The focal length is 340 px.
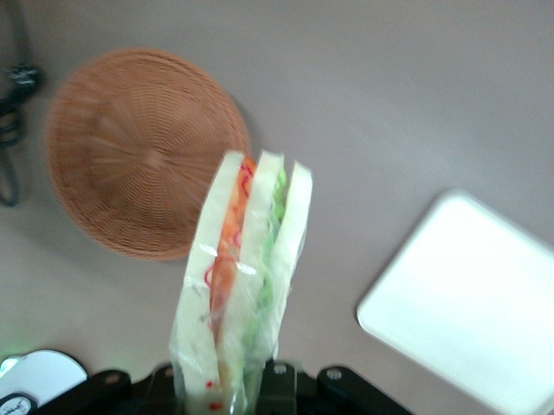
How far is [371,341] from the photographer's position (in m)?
0.568

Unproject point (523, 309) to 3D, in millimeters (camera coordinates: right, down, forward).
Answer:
(392, 157, 536)

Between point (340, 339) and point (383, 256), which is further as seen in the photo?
point (340, 339)

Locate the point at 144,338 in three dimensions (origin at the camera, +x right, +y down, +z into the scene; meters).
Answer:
(-0.239, 0.226, 0.594)

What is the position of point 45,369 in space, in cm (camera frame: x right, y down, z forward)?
(-42.1, 28.4, 60.1)

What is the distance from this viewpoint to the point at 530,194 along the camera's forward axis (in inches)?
19.59

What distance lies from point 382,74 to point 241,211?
0.408 meters

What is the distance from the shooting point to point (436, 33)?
457 millimetres

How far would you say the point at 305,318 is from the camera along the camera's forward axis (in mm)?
566

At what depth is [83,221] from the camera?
494 millimetres

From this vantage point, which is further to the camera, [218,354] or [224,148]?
[224,148]

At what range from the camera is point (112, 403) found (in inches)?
3.76

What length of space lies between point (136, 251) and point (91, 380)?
0.426 meters

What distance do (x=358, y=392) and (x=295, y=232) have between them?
0.236 ft

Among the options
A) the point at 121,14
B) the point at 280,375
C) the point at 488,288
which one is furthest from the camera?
the point at 488,288

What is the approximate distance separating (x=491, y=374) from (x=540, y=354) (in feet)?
0.276

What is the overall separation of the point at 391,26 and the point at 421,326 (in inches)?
18.20

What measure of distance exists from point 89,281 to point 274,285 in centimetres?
55.4

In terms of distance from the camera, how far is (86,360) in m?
0.611

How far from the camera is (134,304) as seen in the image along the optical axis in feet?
1.902

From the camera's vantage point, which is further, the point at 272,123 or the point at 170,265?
the point at 170,265

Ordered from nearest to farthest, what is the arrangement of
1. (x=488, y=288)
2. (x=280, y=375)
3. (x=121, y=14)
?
1. (x=280, y=375)
2. (x=121, y=14)
3. (x=488, y=288)

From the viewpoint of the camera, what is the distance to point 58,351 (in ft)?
1.997
